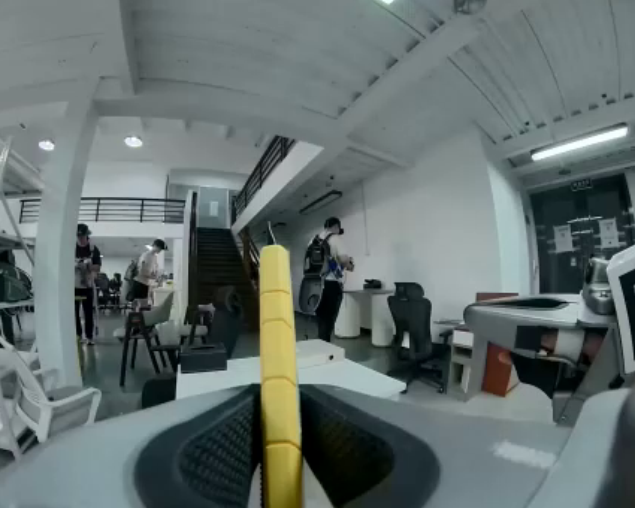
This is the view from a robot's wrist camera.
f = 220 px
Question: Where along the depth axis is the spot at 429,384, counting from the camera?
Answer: Estimated at 218.9 centimeters.

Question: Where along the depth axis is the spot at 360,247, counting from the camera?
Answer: Estimated at 383.3 centimeters.

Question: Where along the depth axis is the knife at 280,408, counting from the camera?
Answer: Estimated at 8.0 centimeters.

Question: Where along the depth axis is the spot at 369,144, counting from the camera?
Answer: Estimated at 276.3 centimeters.

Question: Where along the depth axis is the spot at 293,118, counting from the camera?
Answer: Estimated at 203.8 centimeters.

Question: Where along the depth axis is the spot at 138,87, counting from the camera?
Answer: Estimated at 127.7 centimeters.

